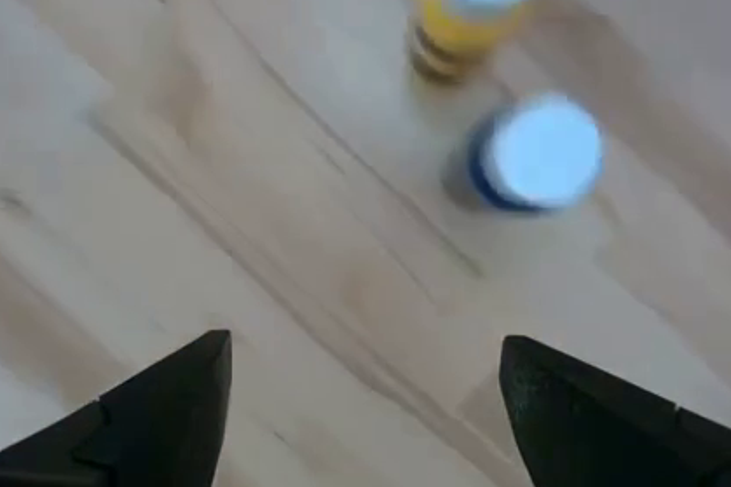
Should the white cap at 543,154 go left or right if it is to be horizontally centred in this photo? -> left
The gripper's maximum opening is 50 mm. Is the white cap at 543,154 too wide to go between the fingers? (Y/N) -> N.
